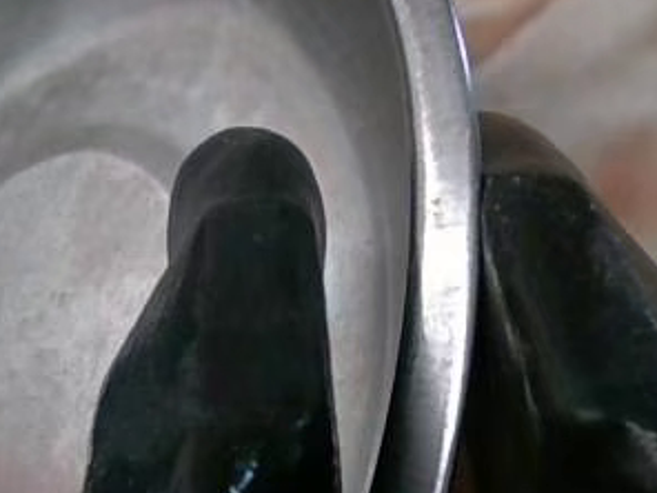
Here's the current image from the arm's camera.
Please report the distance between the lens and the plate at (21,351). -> Around 16.0 cm.
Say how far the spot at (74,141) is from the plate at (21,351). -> Around 4.3 cm.
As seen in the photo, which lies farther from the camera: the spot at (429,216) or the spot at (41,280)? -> The spot at (41,280).
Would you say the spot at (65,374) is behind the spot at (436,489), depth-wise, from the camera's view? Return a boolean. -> True
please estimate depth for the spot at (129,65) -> Around 17.1 cm.
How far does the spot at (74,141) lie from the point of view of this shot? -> Around 17.5 cm.
